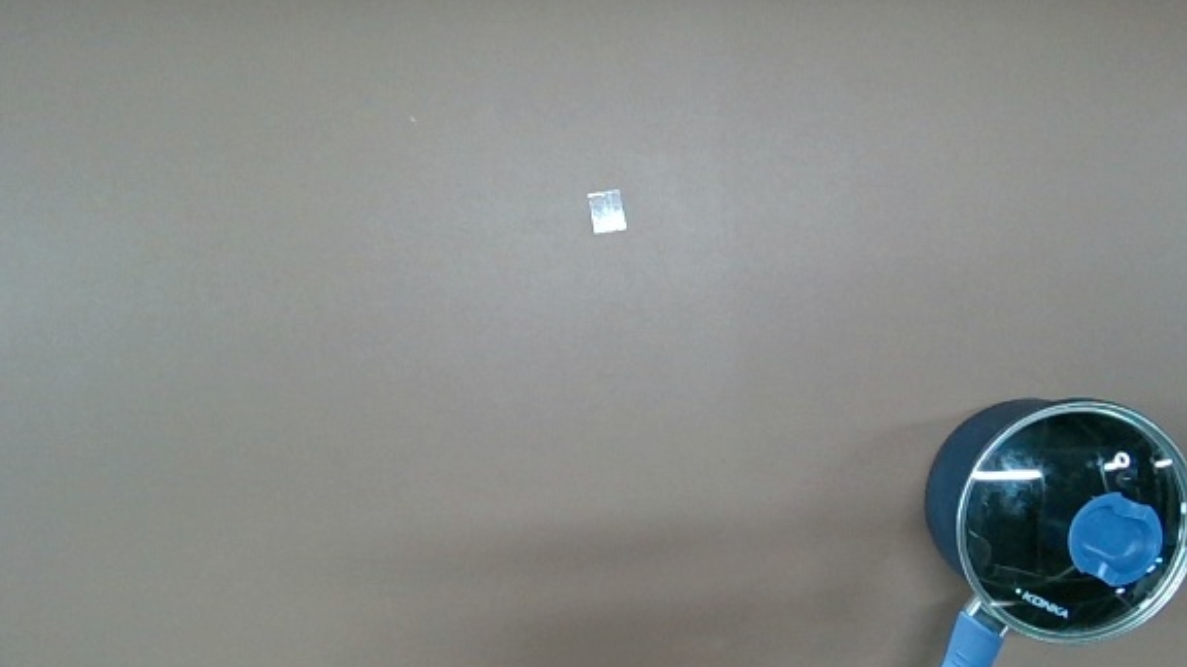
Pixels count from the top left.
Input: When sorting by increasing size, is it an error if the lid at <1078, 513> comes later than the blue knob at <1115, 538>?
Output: No
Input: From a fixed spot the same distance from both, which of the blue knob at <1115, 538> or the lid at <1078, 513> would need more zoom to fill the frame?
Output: The blue knob
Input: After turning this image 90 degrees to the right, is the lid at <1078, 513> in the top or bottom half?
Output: Bottom
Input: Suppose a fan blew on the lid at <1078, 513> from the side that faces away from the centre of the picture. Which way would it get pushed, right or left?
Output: Left
